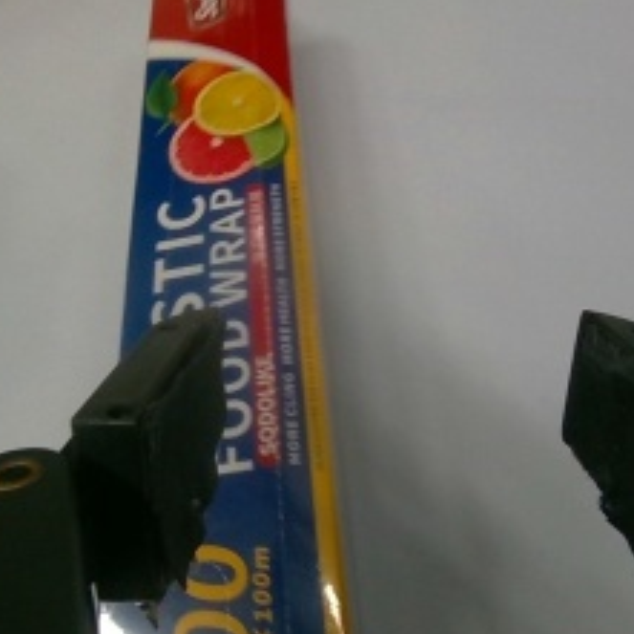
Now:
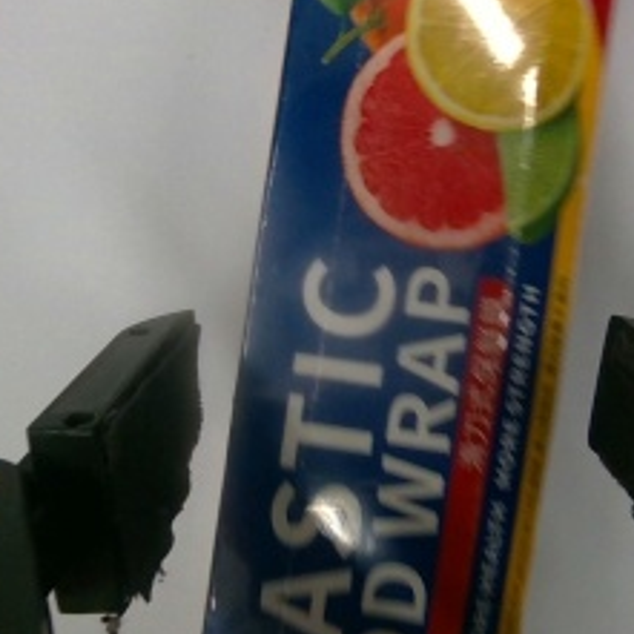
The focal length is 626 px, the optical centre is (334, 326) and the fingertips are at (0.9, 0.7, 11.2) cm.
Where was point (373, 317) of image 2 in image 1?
[194, 216]
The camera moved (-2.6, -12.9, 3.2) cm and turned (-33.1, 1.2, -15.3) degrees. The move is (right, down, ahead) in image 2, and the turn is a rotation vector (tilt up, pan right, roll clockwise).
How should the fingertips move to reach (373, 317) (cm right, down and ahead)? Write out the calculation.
Match in image 1: (194, 216)
Lens distortion: small
Corrected for the turn = (194, 216) rotated by (33.1, -1.2, 15.3) degrees = (234, -313)
Shift in y = -313 − 317 = -630 px
Pixels from centre = -313 − 326 = -639 px
Depth = (focal length × move down − pixels from centre × move ahead) / shift = (626 × (-12.9) − (-639) × 3.2) / (-630) = (-8075.4 − (-2044.8)) / (-630) = -6030.6 / (-630) = 9.6 cm
Right of the camera = (x − centre x) × depth / focal length = (373 − 334) × 9.6 / 626 = 0.6 cm
Down from the camera = (y − centre y) × depth / focal length = (317 − 326) × 9.6 / 626 = -0.1 cm
From the fingertips = (right, down, depth) − fingertips = (0.6, -0.1, 9.6) − (0.9, 0.7, 11.2) = (-0.3, -0.8, -1.6) cm
Between the fingers? maybe
